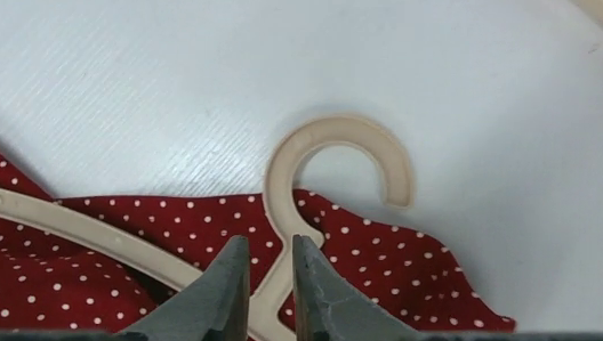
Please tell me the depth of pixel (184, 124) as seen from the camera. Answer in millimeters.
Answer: 279 mm
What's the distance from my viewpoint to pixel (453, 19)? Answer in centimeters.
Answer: 27.5 cm
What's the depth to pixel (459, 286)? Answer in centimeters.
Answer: 25.3 cm
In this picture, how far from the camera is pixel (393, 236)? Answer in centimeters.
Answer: 25.9 cm
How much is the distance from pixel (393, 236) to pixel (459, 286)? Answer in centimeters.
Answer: 4.1 cm
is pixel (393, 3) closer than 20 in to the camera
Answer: yes
